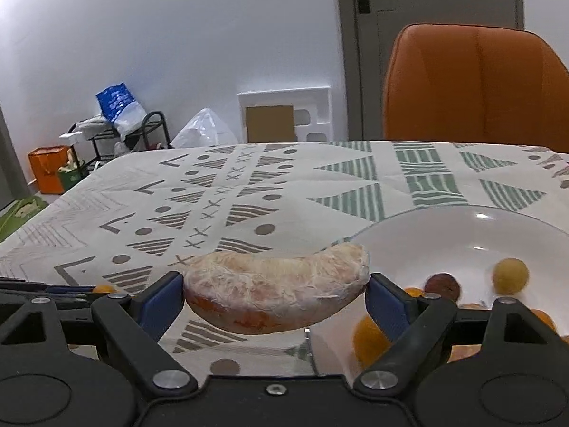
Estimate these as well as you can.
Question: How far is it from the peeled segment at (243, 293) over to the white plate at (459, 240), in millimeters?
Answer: 189 millimeters

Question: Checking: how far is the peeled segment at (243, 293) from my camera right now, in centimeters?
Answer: 11.8 centimeters

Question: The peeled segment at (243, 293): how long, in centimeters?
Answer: 6.6 centimeters

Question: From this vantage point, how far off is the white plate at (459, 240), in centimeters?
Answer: 23.6 centimeters

